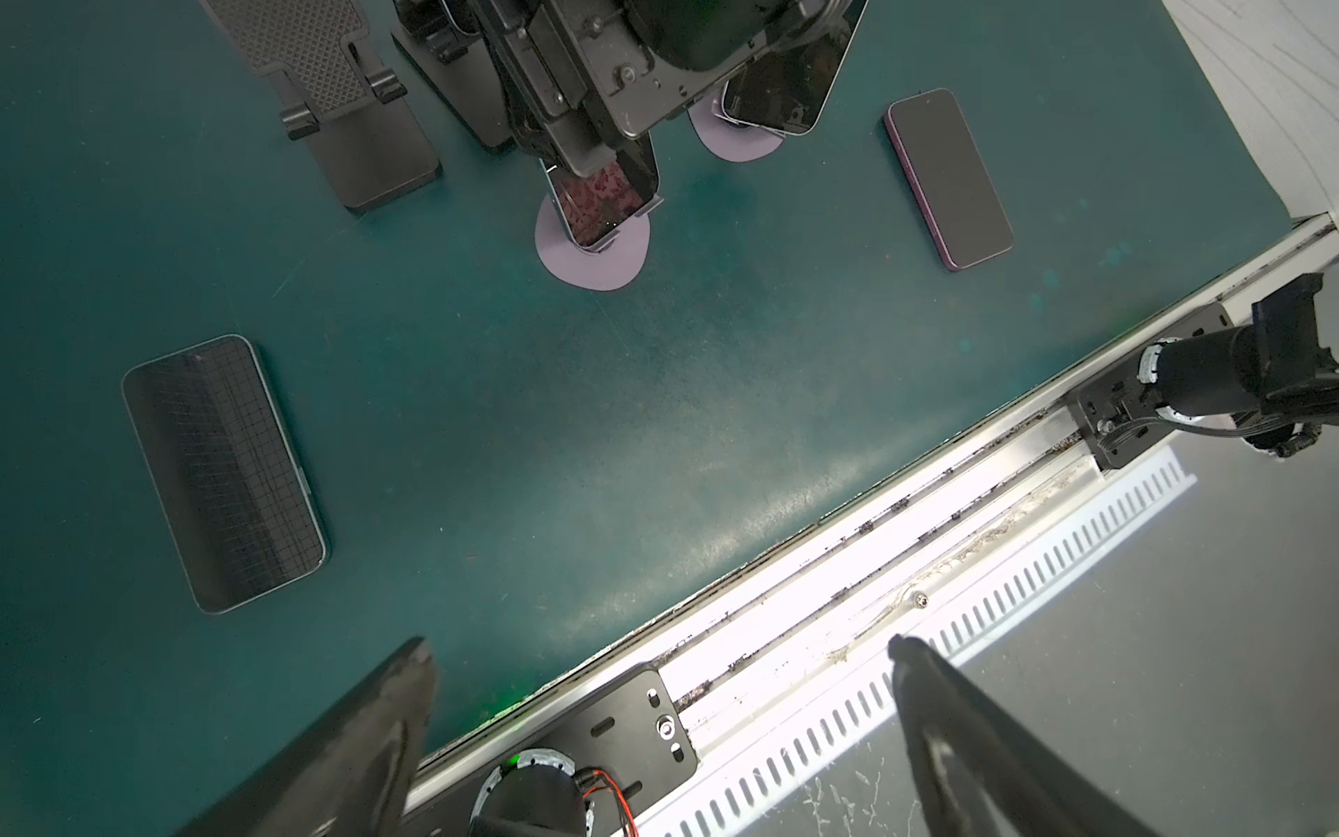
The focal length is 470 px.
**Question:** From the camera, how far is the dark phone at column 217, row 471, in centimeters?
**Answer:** 28.0 centimeters

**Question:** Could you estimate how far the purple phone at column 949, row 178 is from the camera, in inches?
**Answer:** 15.9 inches

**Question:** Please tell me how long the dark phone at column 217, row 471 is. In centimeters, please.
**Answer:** 14.8 centimeters

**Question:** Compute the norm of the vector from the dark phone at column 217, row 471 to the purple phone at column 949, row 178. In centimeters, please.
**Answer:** 57.3 centimeters

